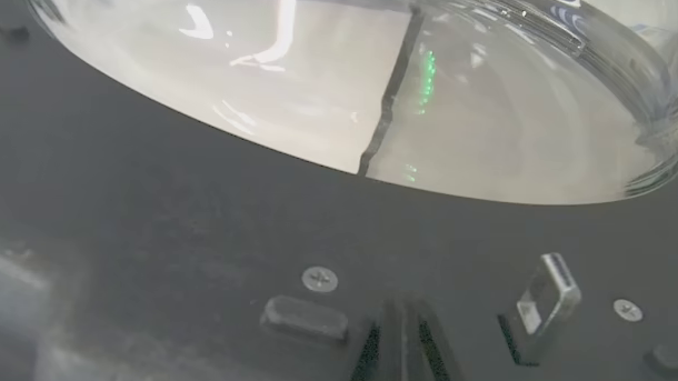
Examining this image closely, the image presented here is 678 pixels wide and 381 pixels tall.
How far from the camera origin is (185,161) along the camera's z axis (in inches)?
5.12

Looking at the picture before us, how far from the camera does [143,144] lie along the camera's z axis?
0.131 metres

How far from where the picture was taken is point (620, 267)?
0.136 metres

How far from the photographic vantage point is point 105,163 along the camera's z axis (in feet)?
0.408

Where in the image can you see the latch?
(545,300)
